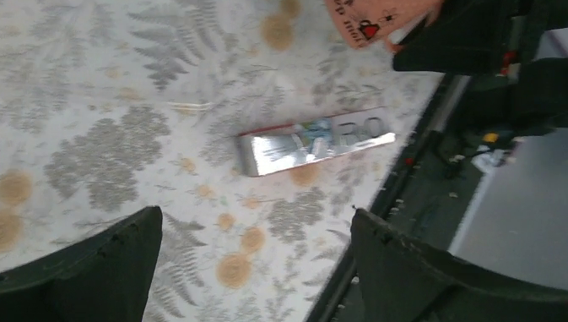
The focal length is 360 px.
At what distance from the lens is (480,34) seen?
290 mm

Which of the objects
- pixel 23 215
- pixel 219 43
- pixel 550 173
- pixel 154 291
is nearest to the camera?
pixel 23 215

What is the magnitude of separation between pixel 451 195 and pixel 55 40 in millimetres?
549

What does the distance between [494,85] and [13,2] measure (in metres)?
0.58

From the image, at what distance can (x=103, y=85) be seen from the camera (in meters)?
0.37

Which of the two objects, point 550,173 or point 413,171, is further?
point 550,173

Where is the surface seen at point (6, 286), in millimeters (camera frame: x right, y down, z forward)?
(-52, 24, 64)

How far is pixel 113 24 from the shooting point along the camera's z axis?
1.223ft

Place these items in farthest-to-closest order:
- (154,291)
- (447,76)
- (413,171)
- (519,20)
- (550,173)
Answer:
(550,173) > (447,76) > (413,171) > (154,291) > (519,20)

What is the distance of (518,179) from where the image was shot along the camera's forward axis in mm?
624

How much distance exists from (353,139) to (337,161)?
49mm

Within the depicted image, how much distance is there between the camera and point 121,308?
3.99 inches

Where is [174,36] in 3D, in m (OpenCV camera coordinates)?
(-0.123, -0.138, 0.399)

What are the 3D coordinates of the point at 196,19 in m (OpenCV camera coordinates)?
(-0.101, -0.161, 0.411)

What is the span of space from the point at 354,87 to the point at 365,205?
0.522 ft

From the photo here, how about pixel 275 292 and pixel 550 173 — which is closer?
pixel 275 292

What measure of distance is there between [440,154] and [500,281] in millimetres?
501

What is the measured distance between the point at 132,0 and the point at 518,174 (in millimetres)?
634

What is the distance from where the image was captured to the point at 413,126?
53.7 cm

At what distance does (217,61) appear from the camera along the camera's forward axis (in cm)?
41.9

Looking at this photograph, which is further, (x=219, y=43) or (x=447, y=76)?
(x=447, y=76)

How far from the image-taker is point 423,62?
0.32 m

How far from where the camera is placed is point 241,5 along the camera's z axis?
0.44 metres
